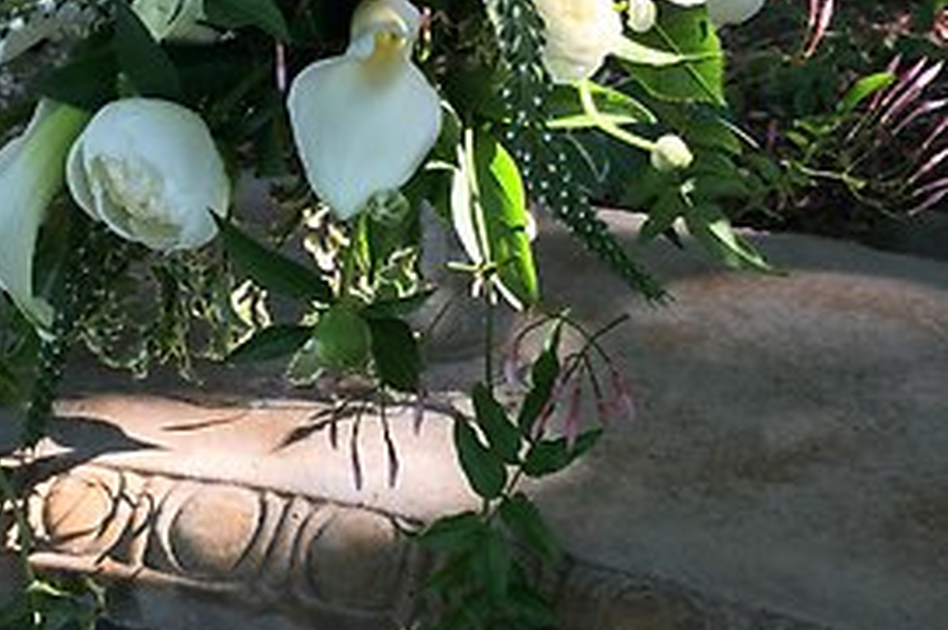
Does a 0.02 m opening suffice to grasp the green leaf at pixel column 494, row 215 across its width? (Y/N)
N

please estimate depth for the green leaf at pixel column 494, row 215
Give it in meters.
1.157

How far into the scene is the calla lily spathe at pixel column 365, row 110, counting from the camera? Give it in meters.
1.092

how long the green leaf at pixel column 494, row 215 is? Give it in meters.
0.079

